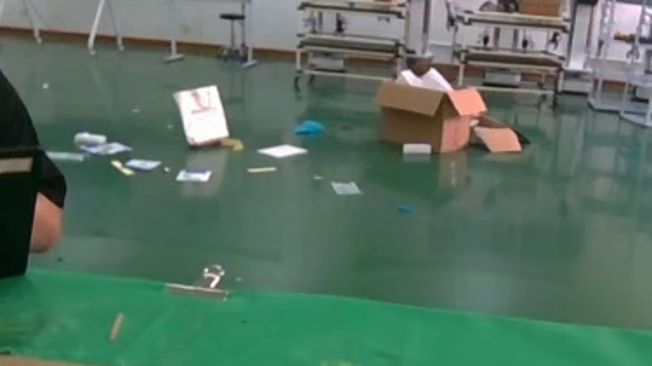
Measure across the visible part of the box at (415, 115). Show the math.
Physical span ≈ 58.3 cm
Endpoints: (380, 112), (470, 122)
Span in the image = √((470 − 380)² + (122 − 112)²) = 91 px
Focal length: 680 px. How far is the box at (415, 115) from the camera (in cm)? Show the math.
Depth = focal length × physical span / span in the image = 680 × 58.3 / 91 = 435.6 cm
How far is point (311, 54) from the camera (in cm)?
628.5
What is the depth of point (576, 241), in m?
3.185
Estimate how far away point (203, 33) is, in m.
6.353
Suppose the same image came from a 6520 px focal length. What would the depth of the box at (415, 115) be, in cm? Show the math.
Depth = focal length × physical span / span in the image = 6520 × 58.3 / 91 = 4177.1 cm
